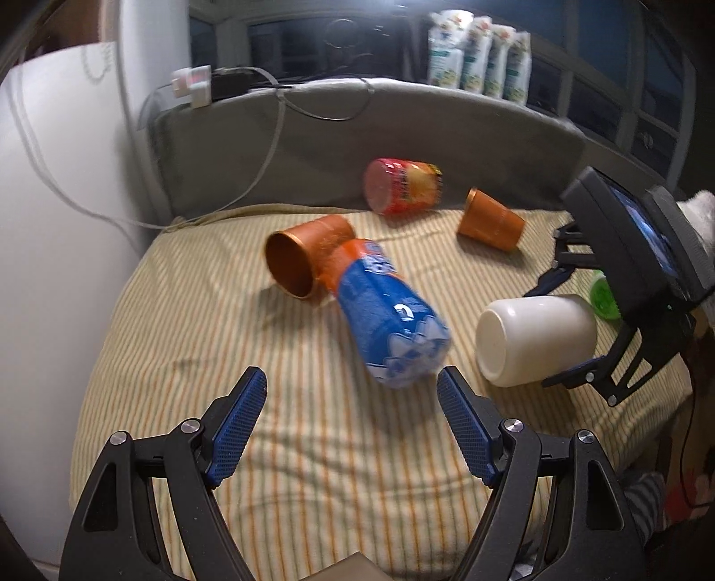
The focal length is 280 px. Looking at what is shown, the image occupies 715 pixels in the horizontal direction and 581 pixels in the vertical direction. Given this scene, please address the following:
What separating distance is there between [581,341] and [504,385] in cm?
7.6

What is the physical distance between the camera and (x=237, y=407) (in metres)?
0.084

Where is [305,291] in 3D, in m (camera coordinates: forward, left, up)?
(0.283, 0.049, 0.007)

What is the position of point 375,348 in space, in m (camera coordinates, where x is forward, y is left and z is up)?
(0.186, -0.016, -0.035)

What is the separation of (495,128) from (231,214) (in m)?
0.482

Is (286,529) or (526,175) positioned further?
(526,175)

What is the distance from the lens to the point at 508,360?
0.171 meters

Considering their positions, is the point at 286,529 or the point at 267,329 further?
the point at 267,329

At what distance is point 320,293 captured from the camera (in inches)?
11.40

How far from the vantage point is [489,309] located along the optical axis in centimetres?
19.7

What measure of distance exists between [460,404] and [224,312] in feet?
0.825

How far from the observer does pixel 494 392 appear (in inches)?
8.04

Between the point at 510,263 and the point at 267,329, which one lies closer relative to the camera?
the point at 267,329

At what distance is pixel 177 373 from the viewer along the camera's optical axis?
21.5 cm

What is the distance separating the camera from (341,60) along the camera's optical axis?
0.830 meters

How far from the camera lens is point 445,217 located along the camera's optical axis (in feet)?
1.303

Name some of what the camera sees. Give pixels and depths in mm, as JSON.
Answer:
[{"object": "copper cup", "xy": [309, 259], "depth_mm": 245}, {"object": "blue bottle", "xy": [389, 313], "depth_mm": 189}, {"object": "red can", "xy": [402, 188], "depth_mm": 350}, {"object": "cushion", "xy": [179, 358], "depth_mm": 226}, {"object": "grey backrest", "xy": [358, 134], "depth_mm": 371}]

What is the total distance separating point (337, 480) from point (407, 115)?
463 millimetres
